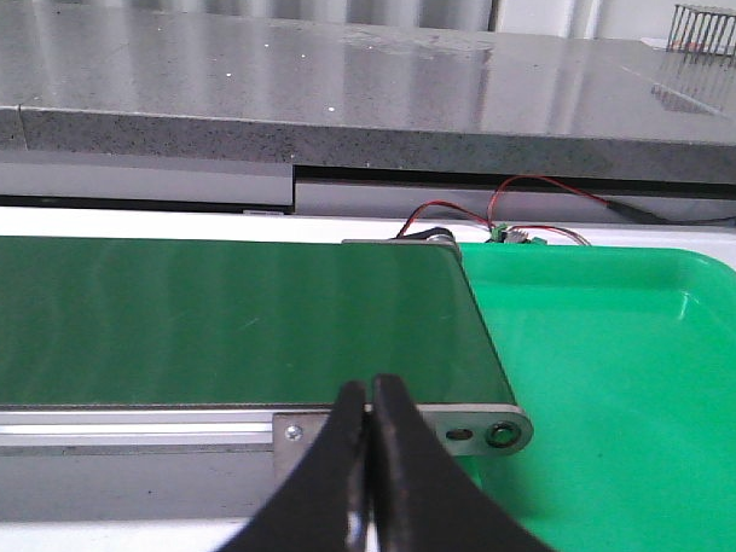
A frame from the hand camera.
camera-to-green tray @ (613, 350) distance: 16 inches
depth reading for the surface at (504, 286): 19 inches
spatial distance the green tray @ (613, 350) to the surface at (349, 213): 11 inches
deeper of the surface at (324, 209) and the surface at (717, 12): the surface at (717, 12)
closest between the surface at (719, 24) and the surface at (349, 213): the surface at (349, 213)
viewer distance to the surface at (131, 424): 10 inches
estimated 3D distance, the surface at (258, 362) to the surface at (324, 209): 12 inches
